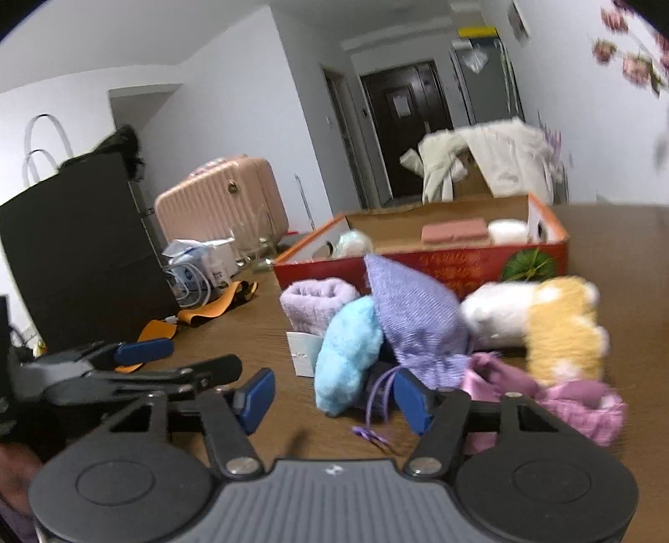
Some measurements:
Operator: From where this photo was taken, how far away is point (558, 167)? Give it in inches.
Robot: Approximately 58.9 in.
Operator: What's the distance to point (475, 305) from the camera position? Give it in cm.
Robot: Approximately 23.2 cm.
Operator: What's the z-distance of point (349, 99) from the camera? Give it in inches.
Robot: Approximately 140.1 in.
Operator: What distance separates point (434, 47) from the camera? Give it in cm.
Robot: Approximately 319.9 cm.
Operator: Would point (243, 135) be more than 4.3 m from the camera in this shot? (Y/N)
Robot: N.
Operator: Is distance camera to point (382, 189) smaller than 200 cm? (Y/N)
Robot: N.
